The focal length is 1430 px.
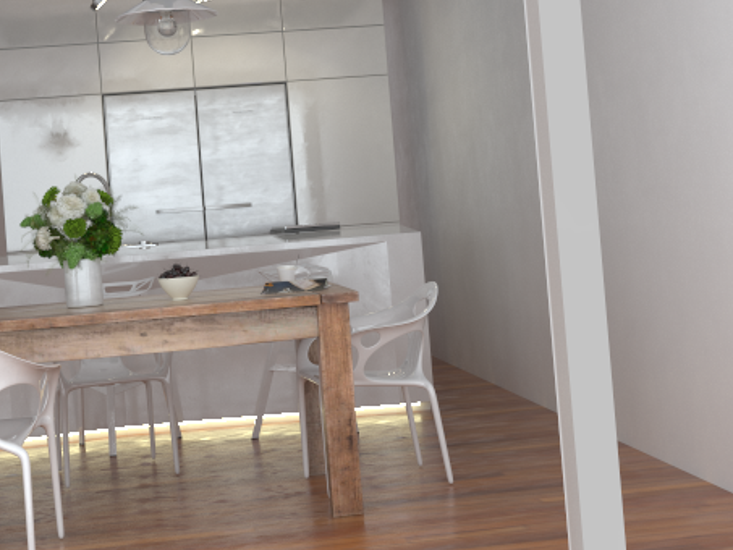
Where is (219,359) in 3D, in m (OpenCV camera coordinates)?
(-0.71, 0.41, 6.90)

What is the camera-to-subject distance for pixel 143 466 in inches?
238

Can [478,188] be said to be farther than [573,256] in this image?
Yes

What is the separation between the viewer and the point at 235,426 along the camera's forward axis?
7011 mm

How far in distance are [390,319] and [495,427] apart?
3.65 feet

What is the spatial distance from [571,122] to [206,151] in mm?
5989

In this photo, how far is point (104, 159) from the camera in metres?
8.60

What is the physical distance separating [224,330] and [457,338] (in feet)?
13.7

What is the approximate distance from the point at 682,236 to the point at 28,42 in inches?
193

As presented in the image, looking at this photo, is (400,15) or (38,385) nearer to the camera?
(38,385)

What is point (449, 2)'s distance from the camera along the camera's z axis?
8.14m

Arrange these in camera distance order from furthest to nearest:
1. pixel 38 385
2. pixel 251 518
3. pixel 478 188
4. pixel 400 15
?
pixel 400 15, pixel 478 188, pixel 251 518, pixel 38 385

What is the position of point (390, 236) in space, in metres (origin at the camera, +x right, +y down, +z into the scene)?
(0.12, -0.18, 6.93)

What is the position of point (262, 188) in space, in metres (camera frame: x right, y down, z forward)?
(-0.64, -0.53, 8.77)

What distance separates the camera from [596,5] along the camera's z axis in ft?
18.3

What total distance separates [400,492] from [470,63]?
330 centimetres

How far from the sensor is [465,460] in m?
5.65

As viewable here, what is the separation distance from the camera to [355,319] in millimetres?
5536

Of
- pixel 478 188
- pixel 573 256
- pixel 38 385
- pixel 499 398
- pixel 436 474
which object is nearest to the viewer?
pixel 573 256

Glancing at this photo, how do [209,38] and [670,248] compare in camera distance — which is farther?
[209,38]

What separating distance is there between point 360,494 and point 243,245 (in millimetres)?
2348

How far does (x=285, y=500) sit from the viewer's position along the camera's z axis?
510cm

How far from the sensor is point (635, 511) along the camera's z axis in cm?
454
